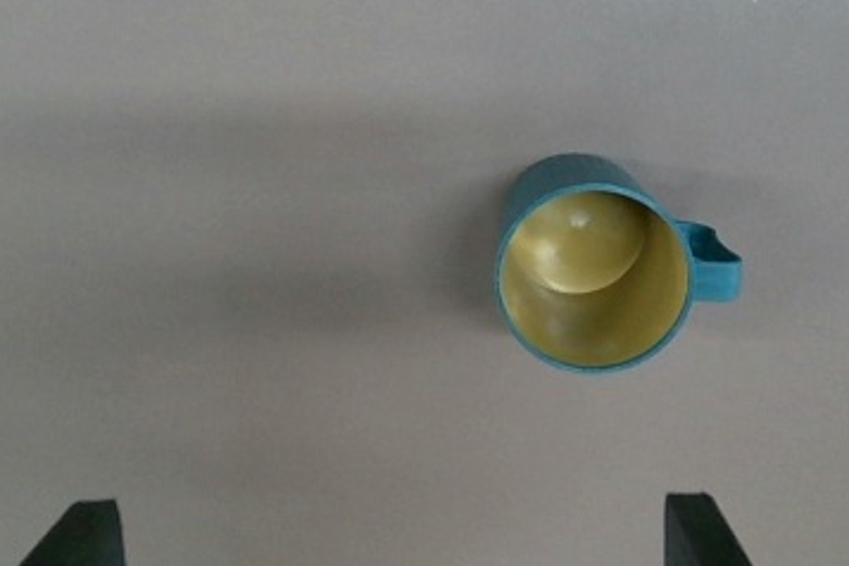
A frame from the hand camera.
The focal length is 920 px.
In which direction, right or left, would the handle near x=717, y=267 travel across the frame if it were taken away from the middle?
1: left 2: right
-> 2
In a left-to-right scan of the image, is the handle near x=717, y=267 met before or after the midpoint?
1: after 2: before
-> 1
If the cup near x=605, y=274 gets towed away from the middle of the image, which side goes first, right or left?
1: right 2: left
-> 1
